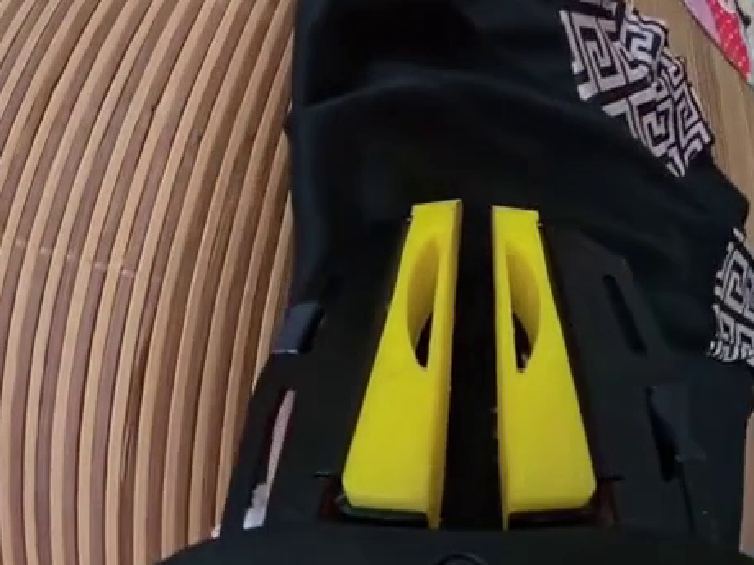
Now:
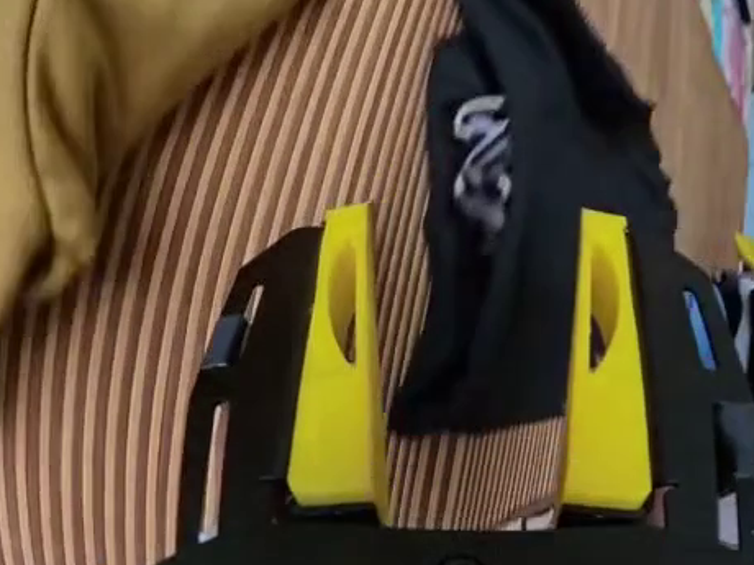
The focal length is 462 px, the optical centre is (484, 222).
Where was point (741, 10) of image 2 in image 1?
out of view
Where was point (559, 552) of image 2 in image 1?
on the gripper
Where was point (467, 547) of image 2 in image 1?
on the gripper
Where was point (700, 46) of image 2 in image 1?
out of view
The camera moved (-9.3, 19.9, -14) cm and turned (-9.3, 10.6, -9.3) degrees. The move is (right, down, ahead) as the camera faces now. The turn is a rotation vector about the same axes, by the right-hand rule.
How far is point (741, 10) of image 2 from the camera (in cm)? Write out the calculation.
In image 1: out of view, so can't triangulate
Depth ~ 137.8 cm
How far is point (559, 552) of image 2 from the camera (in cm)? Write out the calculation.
In image 1: it moves with the camera, so can't triangulate
Depth ~ 4.9 cm
